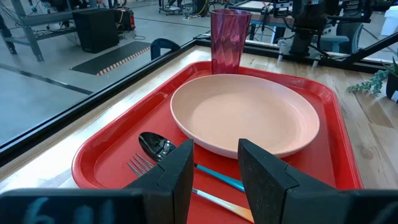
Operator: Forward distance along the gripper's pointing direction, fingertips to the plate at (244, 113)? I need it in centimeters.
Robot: Still 26.5 cm.
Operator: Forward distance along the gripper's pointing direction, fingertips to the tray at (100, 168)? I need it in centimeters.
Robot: Still 13.2 cm.
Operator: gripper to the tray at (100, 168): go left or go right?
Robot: Easy: left.
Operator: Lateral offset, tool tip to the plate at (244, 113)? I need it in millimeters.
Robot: It comes to 72 mm to the right.
